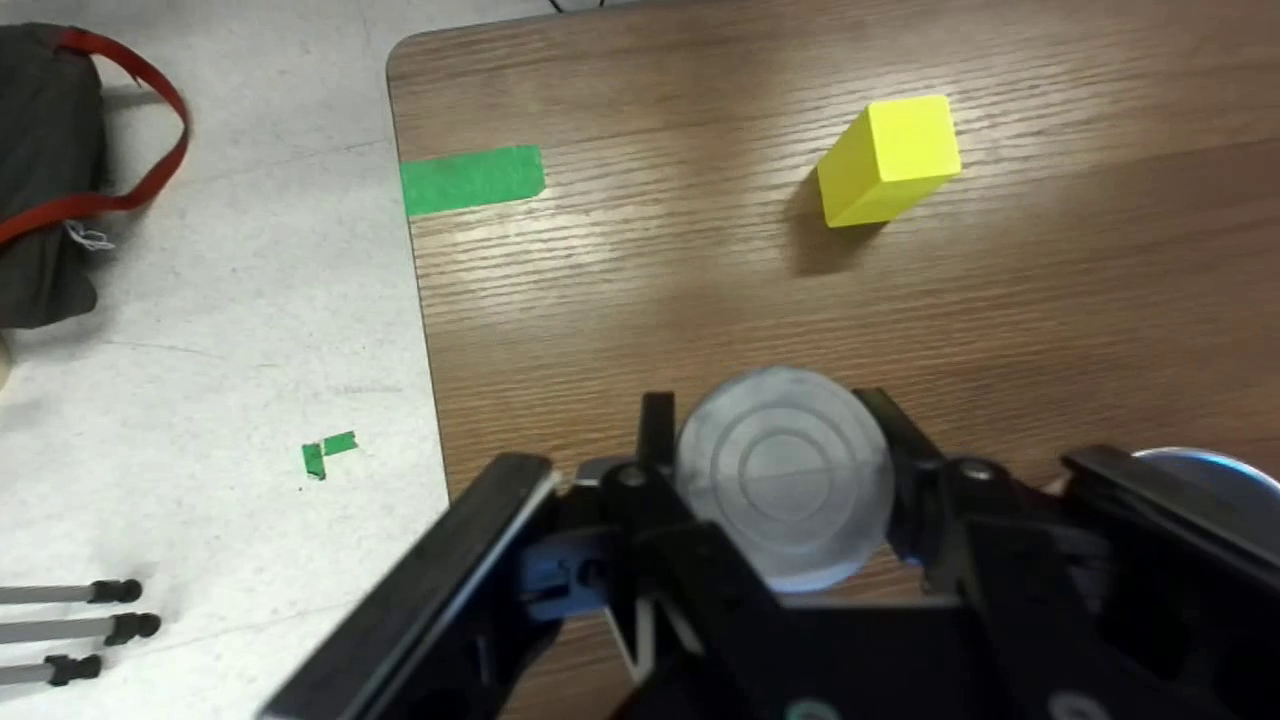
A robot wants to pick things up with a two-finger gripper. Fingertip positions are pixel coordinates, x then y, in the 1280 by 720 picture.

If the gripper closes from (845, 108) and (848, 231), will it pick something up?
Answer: Yes

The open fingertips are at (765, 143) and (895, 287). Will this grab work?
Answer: No

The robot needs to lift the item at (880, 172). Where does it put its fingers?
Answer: [[816, 97], [948, 239]]

